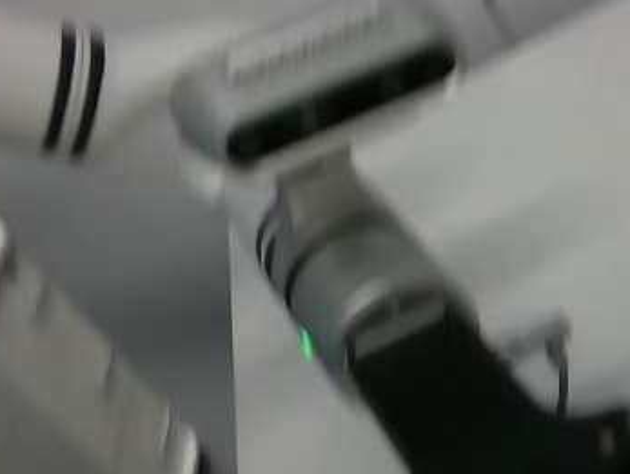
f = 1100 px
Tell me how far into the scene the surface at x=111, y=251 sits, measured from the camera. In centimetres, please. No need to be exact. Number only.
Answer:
87
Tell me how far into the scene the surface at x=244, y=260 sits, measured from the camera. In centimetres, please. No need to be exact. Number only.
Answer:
75
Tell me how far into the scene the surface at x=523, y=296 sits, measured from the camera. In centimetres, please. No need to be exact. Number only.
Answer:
56
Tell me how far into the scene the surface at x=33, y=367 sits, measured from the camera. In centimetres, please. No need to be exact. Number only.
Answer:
148
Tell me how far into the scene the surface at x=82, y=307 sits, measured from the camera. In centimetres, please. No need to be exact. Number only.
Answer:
90
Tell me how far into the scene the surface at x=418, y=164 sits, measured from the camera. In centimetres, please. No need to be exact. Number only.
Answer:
73
